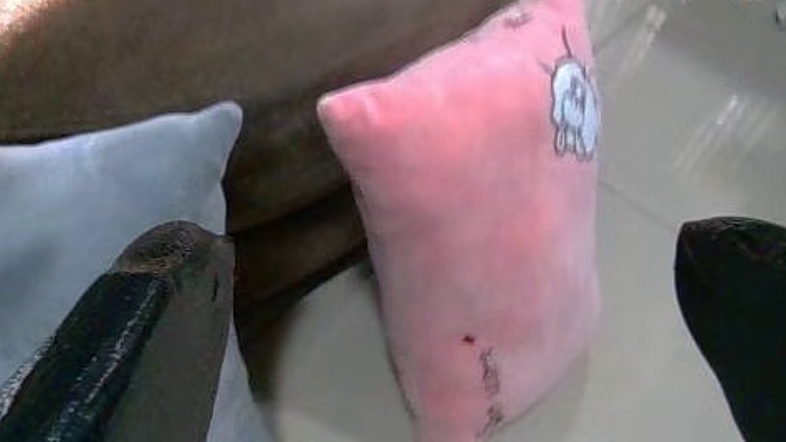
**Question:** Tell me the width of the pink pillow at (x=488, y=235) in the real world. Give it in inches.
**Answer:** 7.8in wide.

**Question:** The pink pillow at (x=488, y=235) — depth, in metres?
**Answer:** 0.501m from the camera.

